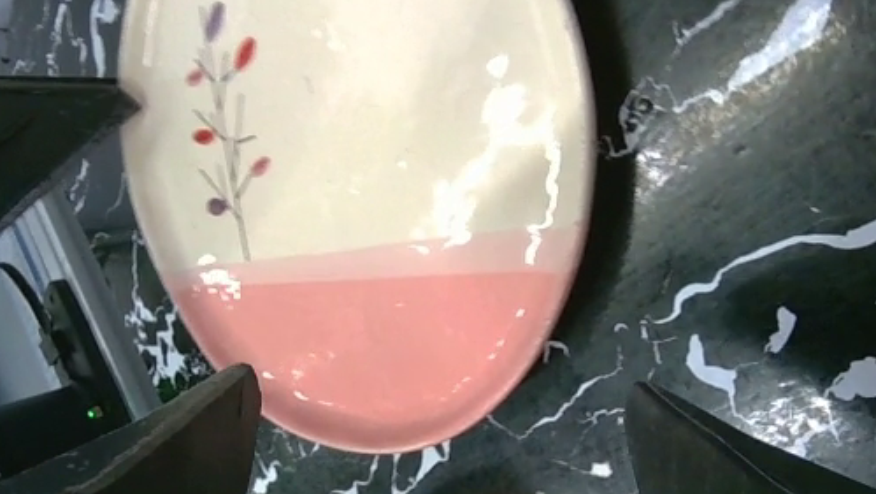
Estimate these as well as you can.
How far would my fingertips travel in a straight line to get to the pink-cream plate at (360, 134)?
102 mm away.
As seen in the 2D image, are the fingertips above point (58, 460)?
Yes.
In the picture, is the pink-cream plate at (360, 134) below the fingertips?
No.
